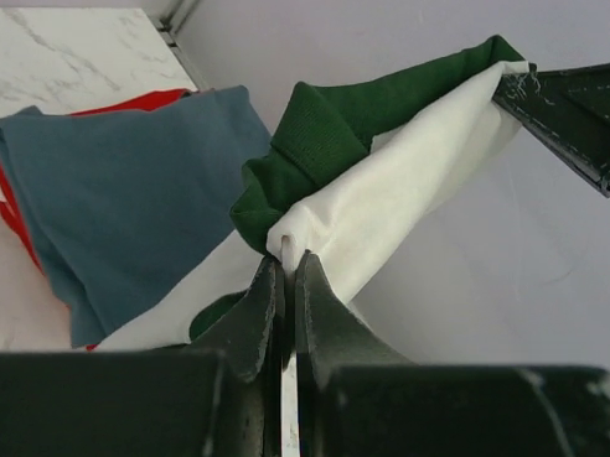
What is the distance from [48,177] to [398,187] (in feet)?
0.933

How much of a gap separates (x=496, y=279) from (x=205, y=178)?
402 millimetres

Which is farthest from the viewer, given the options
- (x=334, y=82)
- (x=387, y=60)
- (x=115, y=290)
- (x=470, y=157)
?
(x=334, y=82)

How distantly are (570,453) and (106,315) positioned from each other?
342 mm

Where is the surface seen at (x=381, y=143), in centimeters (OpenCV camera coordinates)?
(3.3, -3.8, 21.3)

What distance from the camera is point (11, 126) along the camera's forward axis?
35.1cm

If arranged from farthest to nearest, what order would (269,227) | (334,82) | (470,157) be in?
1. (334,82)
2. (470,157)
3. (269,227)

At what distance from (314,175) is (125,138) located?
0.945ft

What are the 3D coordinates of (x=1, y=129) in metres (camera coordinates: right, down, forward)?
(-0.222, -0.073, 0.346)

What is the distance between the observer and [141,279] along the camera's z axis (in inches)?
14.19

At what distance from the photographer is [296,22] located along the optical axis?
0.652m

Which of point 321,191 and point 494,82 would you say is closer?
point 321,191

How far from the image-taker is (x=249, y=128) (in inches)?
19.81

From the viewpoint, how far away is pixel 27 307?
414 millimetres

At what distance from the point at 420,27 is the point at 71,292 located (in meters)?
0.474

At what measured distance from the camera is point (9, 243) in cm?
42.7

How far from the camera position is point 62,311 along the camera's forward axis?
1.417ft

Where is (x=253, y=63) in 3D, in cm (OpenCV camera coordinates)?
(-7.7, -24.6, 71.2)

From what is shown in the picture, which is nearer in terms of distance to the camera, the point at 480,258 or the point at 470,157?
the point at 470,157

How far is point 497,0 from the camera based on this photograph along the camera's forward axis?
51.7cm

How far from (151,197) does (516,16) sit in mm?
423

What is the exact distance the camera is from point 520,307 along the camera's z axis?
24.72 inches

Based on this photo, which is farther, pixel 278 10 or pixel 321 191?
pixel 278 10
